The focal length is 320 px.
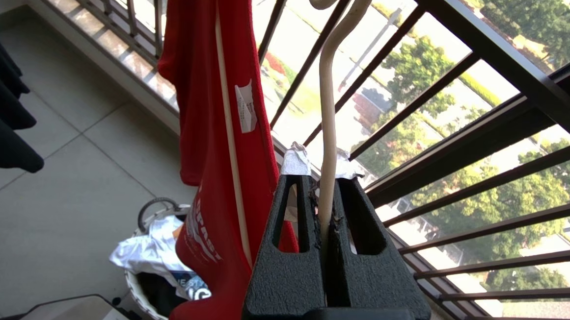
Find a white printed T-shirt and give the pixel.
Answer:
(144, 255)

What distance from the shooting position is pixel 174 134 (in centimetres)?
143.3

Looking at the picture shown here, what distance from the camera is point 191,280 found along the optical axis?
0.893 metres

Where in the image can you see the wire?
[327, 112]

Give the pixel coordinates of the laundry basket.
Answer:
(138, 291)

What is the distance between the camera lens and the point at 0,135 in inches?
26.93

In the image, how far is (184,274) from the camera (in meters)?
0.899
